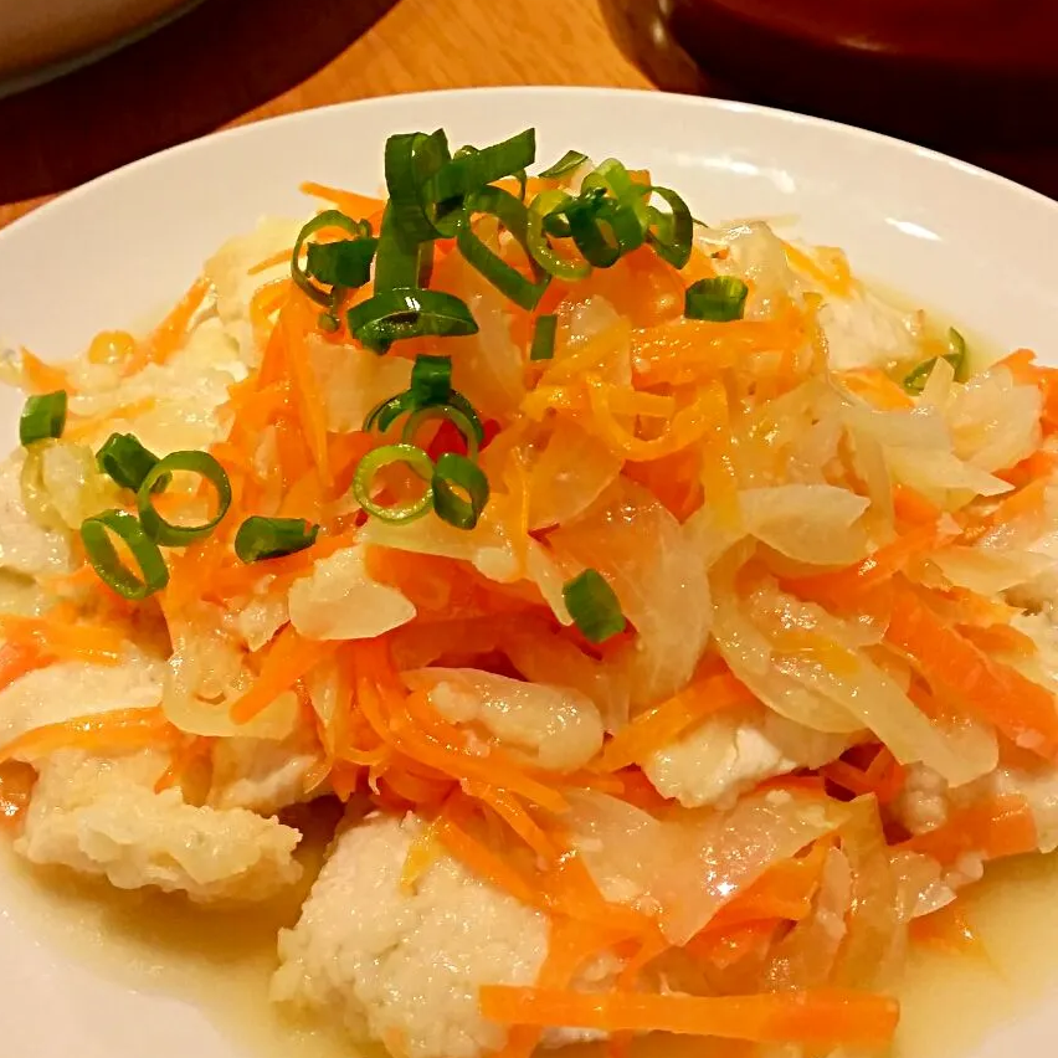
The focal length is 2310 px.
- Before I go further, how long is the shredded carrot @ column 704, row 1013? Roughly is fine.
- about 0.06 metres
